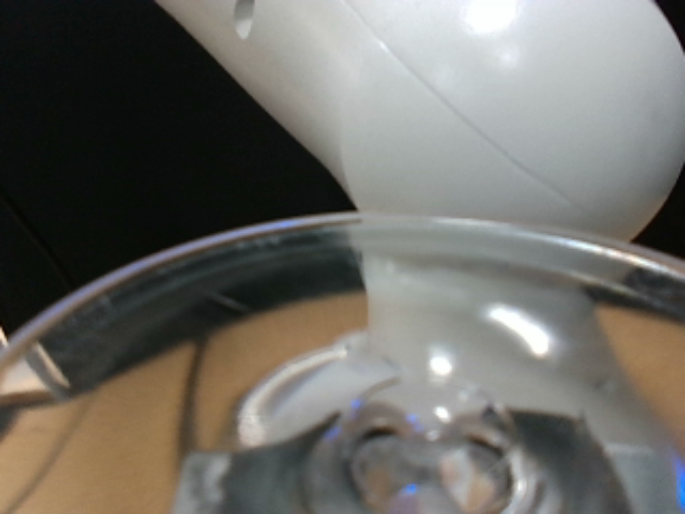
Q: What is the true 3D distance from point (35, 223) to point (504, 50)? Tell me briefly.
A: Point (35, 223) and point (504, 50) are 0.520 m apart.
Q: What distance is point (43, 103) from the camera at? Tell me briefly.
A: Point (43, 103) sits 0.538 m from the camera.
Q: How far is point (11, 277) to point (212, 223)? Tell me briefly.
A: In the real scene, point (11, 277) and point (212, 223) are separated by 0.197 m, point to point.
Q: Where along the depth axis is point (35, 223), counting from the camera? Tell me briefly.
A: From where the picture was taken, point (35, 223) is about 0.588 m away.
